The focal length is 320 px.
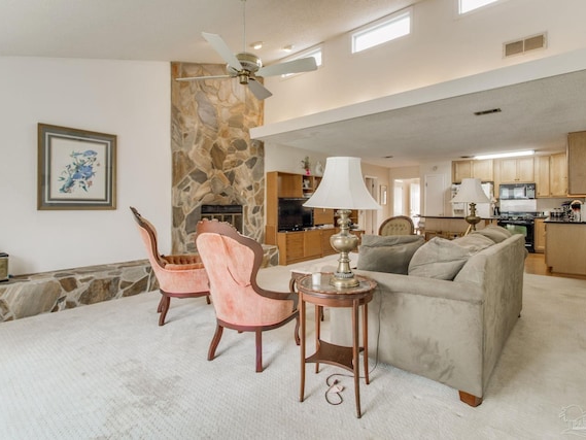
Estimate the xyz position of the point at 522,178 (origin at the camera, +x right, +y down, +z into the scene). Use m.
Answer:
(5.62, -1.01, 7.96)

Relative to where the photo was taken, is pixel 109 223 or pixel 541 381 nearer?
pixel 541 381

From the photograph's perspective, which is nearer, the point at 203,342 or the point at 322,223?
the point at 203,342

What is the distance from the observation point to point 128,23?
11.1ft

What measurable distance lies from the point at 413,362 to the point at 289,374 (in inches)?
31.7

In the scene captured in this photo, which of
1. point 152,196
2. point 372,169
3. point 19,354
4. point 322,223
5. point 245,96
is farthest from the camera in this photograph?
point 372,169

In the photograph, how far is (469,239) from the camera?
2710mm

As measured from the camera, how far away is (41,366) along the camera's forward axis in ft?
7.55

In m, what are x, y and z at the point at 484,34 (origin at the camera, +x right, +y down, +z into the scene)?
(2.38, -2.31, 4.03)

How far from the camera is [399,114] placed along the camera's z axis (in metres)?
4.44

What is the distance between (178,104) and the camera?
5.06m

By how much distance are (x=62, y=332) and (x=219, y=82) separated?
4450 mm

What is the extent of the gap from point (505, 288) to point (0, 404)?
11.3 feet

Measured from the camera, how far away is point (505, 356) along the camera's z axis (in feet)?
8.12

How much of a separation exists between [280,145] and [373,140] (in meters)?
1.89

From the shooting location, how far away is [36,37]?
3248 mm

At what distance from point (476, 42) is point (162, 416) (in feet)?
16.6

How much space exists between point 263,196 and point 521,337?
4.62m

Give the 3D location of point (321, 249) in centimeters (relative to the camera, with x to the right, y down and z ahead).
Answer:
(63, 66, 712)

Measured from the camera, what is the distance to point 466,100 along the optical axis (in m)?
3.85

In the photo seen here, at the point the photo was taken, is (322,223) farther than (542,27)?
Yes

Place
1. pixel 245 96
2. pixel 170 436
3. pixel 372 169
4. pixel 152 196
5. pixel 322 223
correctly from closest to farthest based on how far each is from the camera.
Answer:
pixel 170 436, pixel 152 196, pixel 245 96, pixel 322 223, pixel 372 169

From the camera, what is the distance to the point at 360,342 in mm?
2307
